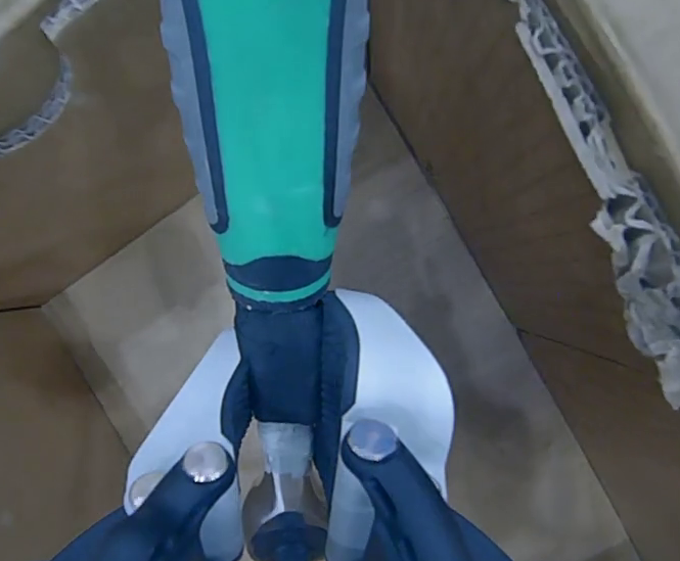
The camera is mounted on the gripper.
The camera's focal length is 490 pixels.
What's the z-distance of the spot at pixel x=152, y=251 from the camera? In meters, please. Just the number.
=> 0.256
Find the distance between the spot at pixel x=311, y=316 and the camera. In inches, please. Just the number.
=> 4.0
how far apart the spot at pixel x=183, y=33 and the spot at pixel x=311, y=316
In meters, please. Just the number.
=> 0.057
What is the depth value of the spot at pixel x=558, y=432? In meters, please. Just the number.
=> 0.244
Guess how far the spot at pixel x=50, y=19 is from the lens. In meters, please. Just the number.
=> 0.102
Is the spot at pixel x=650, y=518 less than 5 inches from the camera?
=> No
